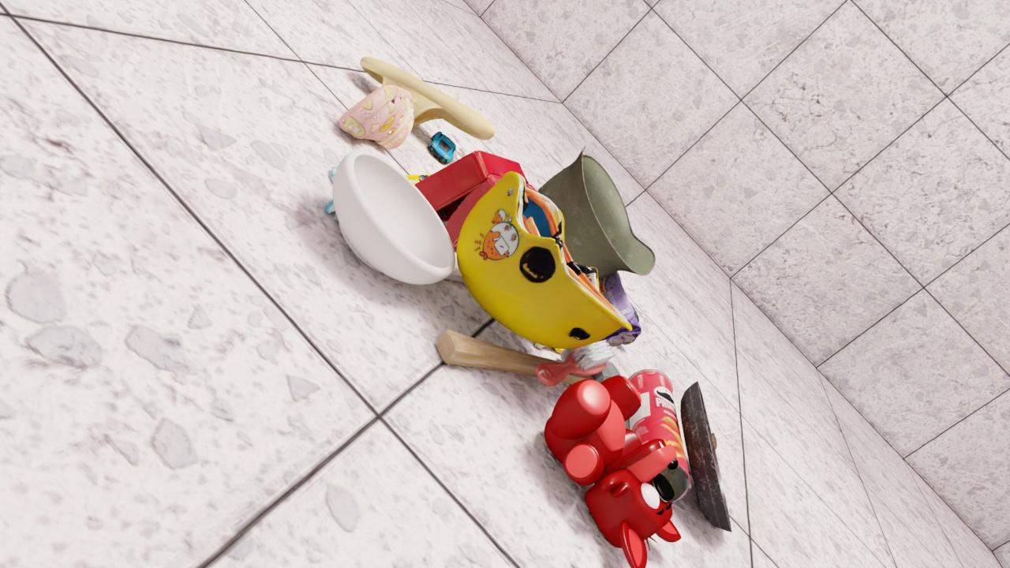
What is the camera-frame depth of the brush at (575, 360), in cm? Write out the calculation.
Edge pixels: (536, 377), (614, 352)
Physical span across the view ≈ 10.2 cm
Span in pixels = √((614 - 536)² + (377 - 352)²) = 82 px
Focal length ≈ 720 px
Distance from the camera = focal length · physical span / span in pixels = 720 · 10.2 / 82 = 89.6 cm
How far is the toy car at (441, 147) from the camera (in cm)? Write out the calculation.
Edge pixels: (430, 138), (453, 158)
Physical span across the view ≈ 5.4 cm
Span in pixels = √((453 - 430)² + (158 - 138)²) = 30 px
Distance from the camera = focal length · physical span / span in pixels = 720 · 5.4 / 30 = 129.6 cm
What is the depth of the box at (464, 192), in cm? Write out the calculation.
Edge pixels: (438, 213), (518, 163)
Physical span across the view ≈ 14.2 cm
Span in pixels = √((518 - 438)² + (213 - 163)²) = 94 px
Distance from the camera = focal length · physical span / span in pixels = 720 · 14.2 / 94 = 108.8 cm
